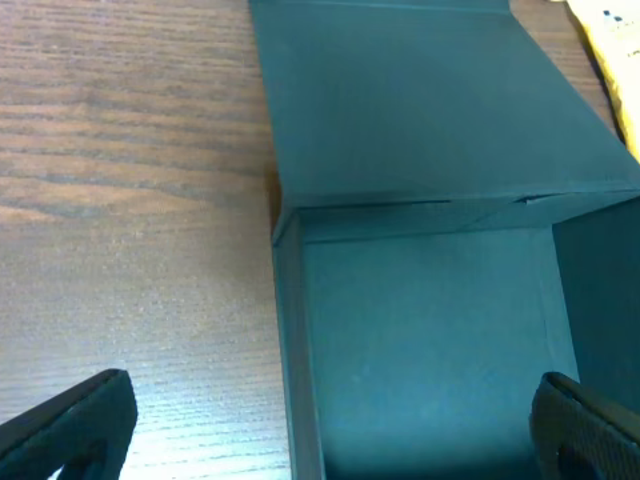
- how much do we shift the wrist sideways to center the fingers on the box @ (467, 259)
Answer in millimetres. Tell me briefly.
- 92 mm to the right, approximately.
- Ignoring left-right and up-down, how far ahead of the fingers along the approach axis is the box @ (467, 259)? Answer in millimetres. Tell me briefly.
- Around 185 mm to go.
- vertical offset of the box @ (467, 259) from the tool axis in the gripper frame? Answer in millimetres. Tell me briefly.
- Move the gripper 67 mm down.
